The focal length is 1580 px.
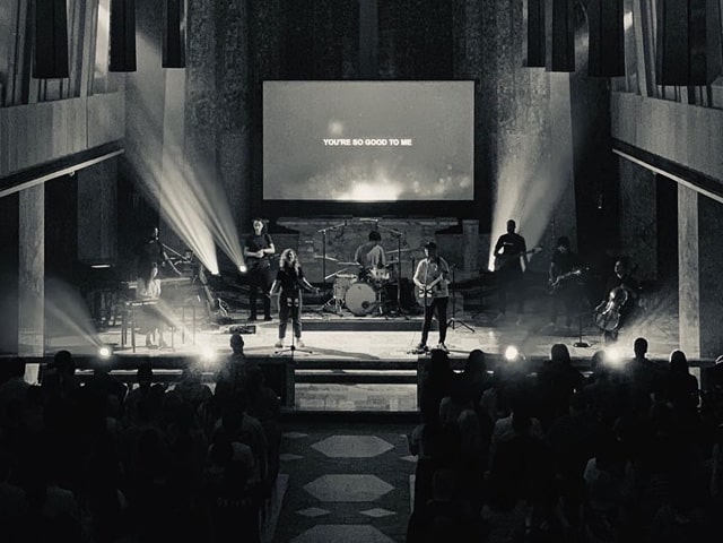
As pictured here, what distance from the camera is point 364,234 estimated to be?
2795 cm

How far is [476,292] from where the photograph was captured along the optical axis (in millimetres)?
26625

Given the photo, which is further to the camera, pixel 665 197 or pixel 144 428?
pixel 665 197

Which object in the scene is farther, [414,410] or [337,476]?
[414,410]

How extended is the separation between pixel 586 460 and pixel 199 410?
3.16 metres

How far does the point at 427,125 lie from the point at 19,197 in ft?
33.6

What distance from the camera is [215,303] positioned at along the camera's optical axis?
81.4 feet

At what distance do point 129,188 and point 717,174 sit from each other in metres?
12.2

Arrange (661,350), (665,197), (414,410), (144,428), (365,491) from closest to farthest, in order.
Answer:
(144,428) → (365,491) → (414,410) → (661,350) → (665,197)

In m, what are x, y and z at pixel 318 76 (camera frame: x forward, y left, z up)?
(30.27, 0.83, 3.72)

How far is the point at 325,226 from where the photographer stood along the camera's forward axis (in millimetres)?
28062

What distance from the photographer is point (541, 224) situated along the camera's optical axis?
90.3 ft

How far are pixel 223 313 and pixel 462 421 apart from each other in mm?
13753

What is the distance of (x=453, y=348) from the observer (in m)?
22.1

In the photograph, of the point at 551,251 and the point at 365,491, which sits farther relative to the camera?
the point at 551,251

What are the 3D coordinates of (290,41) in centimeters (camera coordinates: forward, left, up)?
(3011, 134, 437)

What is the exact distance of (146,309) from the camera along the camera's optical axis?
838 inches

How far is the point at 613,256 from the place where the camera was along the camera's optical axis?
26859 mm

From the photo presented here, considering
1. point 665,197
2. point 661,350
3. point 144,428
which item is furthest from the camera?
point 665,197

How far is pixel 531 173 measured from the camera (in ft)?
91.3

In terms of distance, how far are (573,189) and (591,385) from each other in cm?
1517

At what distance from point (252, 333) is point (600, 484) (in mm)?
14132

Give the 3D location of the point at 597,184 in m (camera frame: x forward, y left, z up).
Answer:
(27.50, -4.09, 1.50)
